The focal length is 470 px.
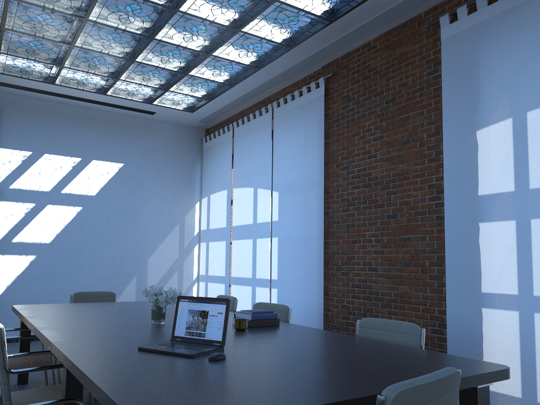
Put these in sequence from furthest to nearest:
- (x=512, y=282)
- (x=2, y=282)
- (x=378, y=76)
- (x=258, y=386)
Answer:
(x=2, y=282) → (x=378, y=76) → (x=512, y=282) → (x=258, y=386)

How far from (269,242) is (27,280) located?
3992 millimetres

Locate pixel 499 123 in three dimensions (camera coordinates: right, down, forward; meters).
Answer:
(2.02, -0.86, 4.11)

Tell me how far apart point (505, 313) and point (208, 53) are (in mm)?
4598

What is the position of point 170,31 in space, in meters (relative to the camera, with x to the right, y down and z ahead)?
(-1.18, -2.24, 5.54)

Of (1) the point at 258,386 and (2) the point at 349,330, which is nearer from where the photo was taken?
(1) the point at 258,386

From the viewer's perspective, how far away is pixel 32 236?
764 centimetres

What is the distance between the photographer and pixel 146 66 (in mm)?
6536

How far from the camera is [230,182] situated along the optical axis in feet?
27.1

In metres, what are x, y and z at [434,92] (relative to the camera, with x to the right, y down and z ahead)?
(1.69, -1.33, 4.80)

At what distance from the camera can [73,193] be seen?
26.4ft

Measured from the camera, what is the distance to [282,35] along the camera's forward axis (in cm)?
558

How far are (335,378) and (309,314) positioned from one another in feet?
13.9

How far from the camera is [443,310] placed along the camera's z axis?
14.9 ft

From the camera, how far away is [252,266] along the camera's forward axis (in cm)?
747

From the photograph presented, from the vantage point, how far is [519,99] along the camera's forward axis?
397 cm

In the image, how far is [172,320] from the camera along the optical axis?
3.87m

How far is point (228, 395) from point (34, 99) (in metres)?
7.65

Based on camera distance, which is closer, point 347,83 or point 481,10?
point 481,10

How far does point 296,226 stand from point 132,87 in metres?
3.42

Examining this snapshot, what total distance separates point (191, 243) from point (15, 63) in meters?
4.25

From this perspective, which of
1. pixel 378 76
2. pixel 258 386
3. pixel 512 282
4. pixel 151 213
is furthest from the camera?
pixel 151 213

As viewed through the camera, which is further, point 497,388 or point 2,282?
point 2,282
